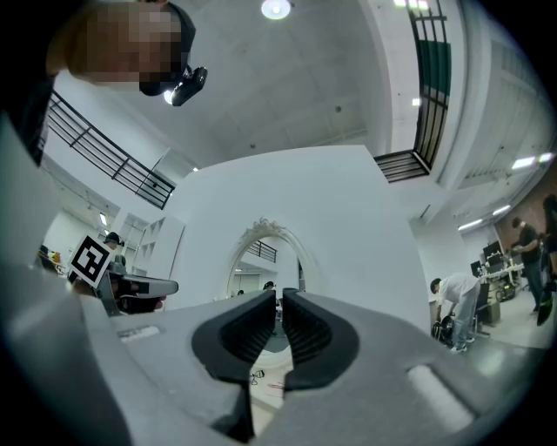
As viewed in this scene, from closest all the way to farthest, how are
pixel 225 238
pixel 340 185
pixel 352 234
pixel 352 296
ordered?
pixel 352 296 < pixel 352 234 < pixel 340 185 < pixel 225 238

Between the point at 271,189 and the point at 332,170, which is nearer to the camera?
the point at 332,170

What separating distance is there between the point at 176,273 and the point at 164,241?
39.1 cm

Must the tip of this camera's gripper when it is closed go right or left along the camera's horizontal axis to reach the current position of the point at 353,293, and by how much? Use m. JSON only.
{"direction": "right", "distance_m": 0.278}

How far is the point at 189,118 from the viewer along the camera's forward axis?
318.0 centimetres

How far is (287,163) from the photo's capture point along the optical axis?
943 mm

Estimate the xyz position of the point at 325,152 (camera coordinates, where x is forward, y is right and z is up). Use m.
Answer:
(0.816, 0.323, 0.496)

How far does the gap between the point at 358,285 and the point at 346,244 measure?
16.6 cm

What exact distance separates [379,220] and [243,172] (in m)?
1.175

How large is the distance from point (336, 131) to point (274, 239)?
4.857 m

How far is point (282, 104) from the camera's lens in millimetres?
3155

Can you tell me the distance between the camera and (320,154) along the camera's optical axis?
2.714 feet

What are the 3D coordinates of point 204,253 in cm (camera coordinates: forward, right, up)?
(90.4, -57.1, -23.2)

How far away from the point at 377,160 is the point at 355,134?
222.8 cm

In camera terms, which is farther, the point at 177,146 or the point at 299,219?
the point at 177,146

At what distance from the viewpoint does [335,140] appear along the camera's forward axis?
4.035m

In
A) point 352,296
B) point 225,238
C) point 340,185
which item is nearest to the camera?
point 352,296

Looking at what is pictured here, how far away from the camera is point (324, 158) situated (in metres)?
0.795

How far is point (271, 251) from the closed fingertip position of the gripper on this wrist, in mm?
608

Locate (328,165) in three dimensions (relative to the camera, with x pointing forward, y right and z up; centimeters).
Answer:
(74.8, 30.6, 36.3)

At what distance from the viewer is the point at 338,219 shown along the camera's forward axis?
1.862 ft

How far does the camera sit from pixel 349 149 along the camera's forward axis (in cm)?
73.5

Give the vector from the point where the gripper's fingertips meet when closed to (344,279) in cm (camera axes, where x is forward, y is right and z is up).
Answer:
(33.9, 25.3, -15.9)

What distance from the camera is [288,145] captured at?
4.383 meters

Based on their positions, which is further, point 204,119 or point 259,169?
point 204,119

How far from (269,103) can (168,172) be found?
483.0cm

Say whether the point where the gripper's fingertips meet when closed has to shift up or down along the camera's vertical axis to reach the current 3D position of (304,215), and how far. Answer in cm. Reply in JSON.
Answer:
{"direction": "up", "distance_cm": 9.3}
